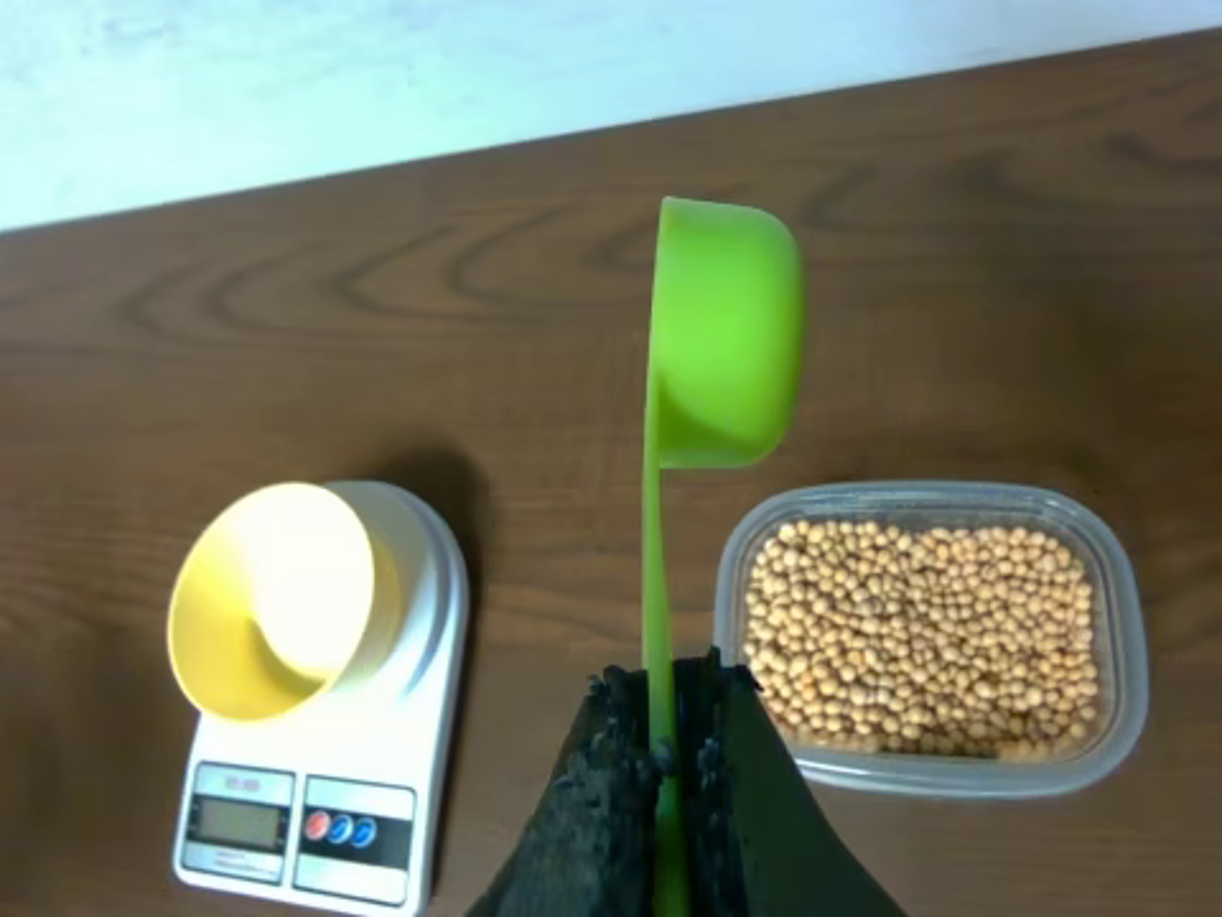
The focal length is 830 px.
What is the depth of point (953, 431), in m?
0.422
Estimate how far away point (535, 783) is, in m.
0.418
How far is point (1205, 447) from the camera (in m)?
0.385
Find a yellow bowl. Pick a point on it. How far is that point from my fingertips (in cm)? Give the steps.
Where the fingertips would meet: pixel (641, 757), depth ≈ 9.5 cm
Yellow bowl: pixel (286, 602), depth ≈ 44.7 cm
Ahead = object depth − fingertip depth = 44.7 − 9.5 = 35.2 cm
Right of the fingertips ≈ -19.3 cm
Down from the fingertips ≈ 4.6 cm
Straight-line distance = √(ahead² + right² + down²) = √(35.2² + (-19.3)² + 4.6²) = 40.4 cm
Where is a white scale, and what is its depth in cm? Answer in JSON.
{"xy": [314, 785], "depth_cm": 42.9}
